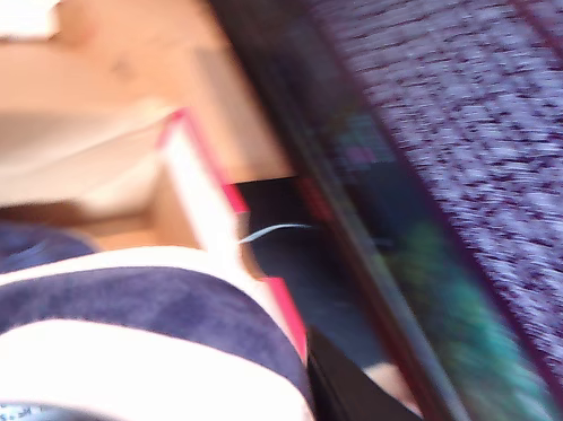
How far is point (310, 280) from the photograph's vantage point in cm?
42.1

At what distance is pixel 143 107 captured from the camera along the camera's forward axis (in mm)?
312

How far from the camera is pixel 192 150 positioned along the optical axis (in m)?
0.317

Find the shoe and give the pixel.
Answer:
(115, 322)

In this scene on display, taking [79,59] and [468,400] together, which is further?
[79,59]

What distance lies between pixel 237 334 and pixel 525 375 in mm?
179

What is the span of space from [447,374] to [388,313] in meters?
0.042

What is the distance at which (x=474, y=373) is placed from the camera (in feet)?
0.795

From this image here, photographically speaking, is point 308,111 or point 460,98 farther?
point 308,111

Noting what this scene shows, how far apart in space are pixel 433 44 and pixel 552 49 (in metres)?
0.057

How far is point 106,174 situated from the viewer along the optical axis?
33.2 cm

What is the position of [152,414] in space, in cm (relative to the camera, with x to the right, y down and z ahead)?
(-2.0, 3.2, 7.9)

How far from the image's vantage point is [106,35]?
1.679ft

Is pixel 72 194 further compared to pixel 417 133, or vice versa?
pixel 72 194

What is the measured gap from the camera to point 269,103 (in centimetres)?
35.3

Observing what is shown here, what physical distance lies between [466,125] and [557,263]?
7.2cm

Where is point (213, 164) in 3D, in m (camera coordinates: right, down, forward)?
(-0.041, -0.028, 0.311)

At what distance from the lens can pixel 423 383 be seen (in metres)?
0.263
